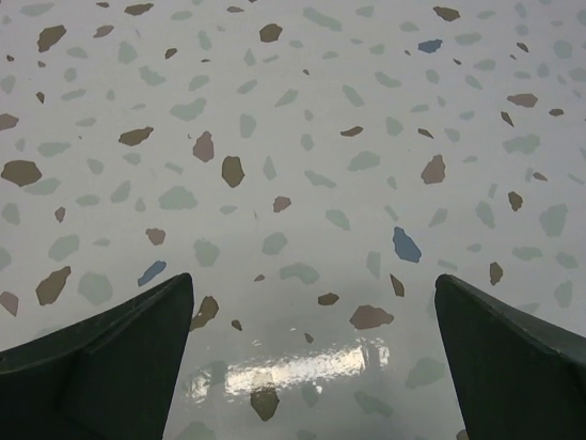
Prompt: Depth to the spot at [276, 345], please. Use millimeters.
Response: Roughly 195 mm

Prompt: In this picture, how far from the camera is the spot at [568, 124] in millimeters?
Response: Roughly 262 mm

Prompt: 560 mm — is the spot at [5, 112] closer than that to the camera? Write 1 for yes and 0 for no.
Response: 1

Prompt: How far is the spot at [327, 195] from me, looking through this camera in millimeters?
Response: Roughly 232 mm

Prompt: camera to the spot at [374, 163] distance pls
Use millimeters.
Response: Roughly 243 mm

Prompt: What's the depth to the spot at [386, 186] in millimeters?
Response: Roughly 236 mm

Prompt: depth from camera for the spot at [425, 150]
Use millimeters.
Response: Roughly 249 mm

